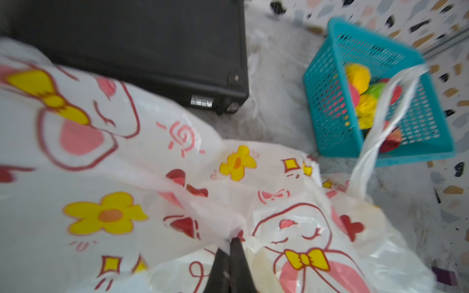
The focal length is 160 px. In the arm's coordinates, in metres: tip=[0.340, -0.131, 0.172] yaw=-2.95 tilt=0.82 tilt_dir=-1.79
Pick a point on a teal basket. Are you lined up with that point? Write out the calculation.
Teal basket: at (327, 107)
Spot straight below the gripper: (197, 223)
Gap right in the image ~ 0.236 m
Gap up in the image ~ 0.181 m
Image right, in the arm's axes = (cos(yaw), sin(yaw)) = (cos(-2.95), sin(-2.95)) = (-0.982, -0.190)
Image up, in the arm's axes = (-sin(yaw), cos(yaw)) = (0.190, -0.982)
Move = gap right * image right + gap up * image up = 0.236 * (-0.982, -0.190) + 0.181 * (0.190, -0.982) = (-0.197, -0.223) m
Goal = tip + move = (0.340, -0.131) + (-0.197, -0.223) = (0.143, -0.354) m
Distance to move = sqrt((-0.197)**2 + (-0.223)**2) = 0.298 m
Lined up (within 0.02 m)? 0.298 >= 0.02, so no
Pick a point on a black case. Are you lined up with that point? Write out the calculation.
Black case: at (141, 46)
Spot straight below the gripper: (197, 223)
Gap right in the image ~ -0.079 m
Gap up in the image ~ 0.195 m
Image right, in the arm's axes = (cos(yaw), sin(yaw)) = (cos(-2.95), sin(-2.95)) = (-0.982, -0.190)
Image up, in the arm's axes = (-sin(yaw), cos(yaw)) = (0.190, -0.982)
Move = gap right * image right + gap up * image up = -0.079 * (-0.982, -0.190) + 0.195 * (0.190, -0.982) = (0.115, -0.176) m
Goal = tip + move = (0.340, -0.131) + (0.115, -0.176) = (0.455, -0.307) m
Distance to move = sqrt(0.115**2 + (-0.176)**2) = 0.210 m
Lined up (within 0.02 m)? 0.210 >= 0.02, so no
